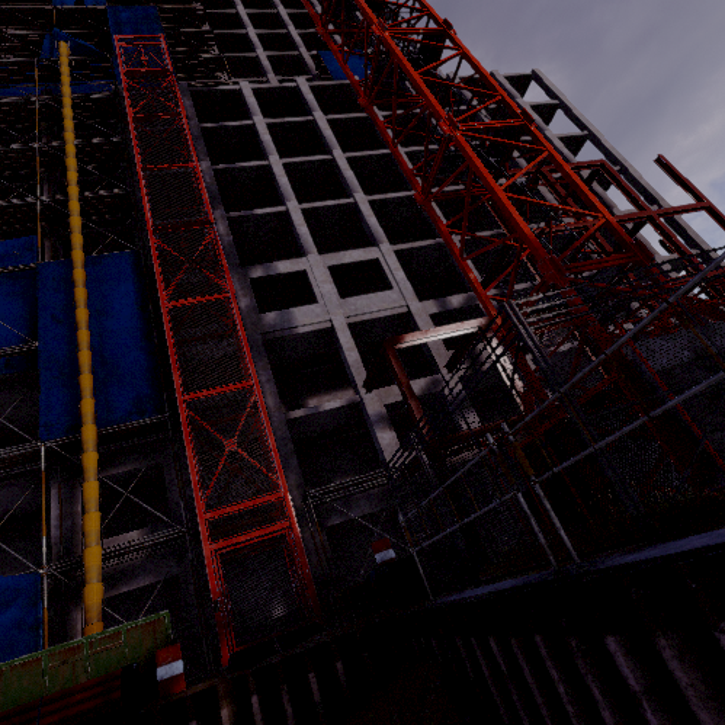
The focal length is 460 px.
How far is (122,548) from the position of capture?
1408cm

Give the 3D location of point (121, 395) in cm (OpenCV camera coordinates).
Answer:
(-865, 117, 1608)

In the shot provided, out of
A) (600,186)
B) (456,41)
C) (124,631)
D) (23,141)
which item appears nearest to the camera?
(124,631)

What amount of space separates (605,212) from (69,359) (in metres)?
17.6

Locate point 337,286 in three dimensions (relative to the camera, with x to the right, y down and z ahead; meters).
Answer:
(-1.49, -4.34, 26.23)

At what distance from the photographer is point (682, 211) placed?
2482 centimetres

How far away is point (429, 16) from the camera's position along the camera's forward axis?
15418 millimetres

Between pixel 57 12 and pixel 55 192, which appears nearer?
pixel 55 192

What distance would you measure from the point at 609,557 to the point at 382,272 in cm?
2085

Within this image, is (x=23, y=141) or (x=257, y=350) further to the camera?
(x=23, y=141)

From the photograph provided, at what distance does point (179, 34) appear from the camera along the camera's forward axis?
36.5m

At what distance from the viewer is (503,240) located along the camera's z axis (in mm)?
11111

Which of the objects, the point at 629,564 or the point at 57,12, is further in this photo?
the point at 57,12

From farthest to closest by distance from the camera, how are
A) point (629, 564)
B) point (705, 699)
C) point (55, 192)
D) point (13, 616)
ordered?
1. point (55, 192)
2. point (13, 616)
3. point (629, 564)
4. point (705, 699)

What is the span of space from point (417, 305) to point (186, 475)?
13.1 metres

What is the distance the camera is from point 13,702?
9.48 m

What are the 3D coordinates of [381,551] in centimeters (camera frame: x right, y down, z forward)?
(48, 538, 1363)

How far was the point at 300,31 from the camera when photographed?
43.3m

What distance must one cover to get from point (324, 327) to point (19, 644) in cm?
1519

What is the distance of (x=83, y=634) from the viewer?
1144 cm

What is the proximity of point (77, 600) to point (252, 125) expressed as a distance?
26795 mm

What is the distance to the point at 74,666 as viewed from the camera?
10.2m

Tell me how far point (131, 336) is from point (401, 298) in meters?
12.6
